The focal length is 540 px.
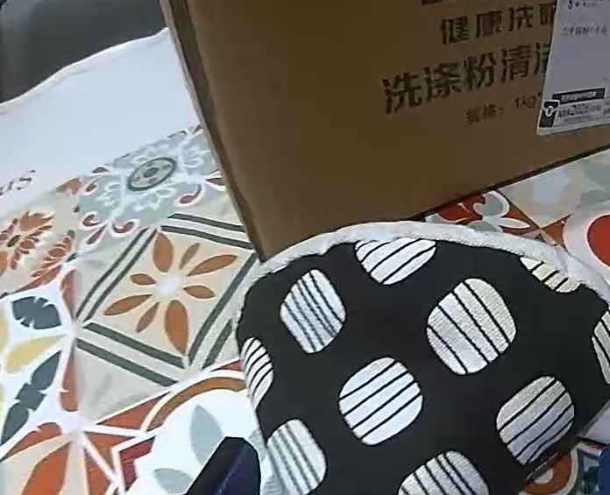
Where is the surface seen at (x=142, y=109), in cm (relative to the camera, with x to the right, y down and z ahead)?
(-12.1, -10.0, 37.1)

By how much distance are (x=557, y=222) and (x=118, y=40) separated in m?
0.542

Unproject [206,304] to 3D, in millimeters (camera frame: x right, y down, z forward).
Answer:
(-37, 20, 198)

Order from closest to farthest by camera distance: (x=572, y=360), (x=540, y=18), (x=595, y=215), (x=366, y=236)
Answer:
1. (x=572, y=360)
2. (x=366, y=236)
3. (x=540, y=18)
4. (x=595, y=215)

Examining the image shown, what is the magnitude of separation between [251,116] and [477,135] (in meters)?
0.085

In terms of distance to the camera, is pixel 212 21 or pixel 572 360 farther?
pixel 212 21

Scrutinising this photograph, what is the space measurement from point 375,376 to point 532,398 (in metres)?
0.033

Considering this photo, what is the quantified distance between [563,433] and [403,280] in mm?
47

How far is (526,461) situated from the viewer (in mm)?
95

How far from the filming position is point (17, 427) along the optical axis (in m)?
0.175

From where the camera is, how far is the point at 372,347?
0.111 m

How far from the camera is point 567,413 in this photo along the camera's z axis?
95 millimetres

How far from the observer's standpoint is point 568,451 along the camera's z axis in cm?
12.1

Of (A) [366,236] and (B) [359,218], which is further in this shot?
(B) [359,218]

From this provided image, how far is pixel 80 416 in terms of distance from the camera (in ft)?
0.564

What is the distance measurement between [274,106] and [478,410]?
0.339ft

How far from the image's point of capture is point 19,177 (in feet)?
1.141

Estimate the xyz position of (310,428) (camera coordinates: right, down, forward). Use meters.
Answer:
(0.000, 0.039, 0.111)

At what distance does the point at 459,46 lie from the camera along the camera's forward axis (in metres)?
0.162

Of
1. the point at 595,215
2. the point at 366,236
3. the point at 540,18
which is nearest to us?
the point at 366,236

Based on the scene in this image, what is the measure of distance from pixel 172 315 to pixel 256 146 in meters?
0.074

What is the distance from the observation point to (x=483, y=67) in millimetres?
170

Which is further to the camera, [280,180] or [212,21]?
[280,180]
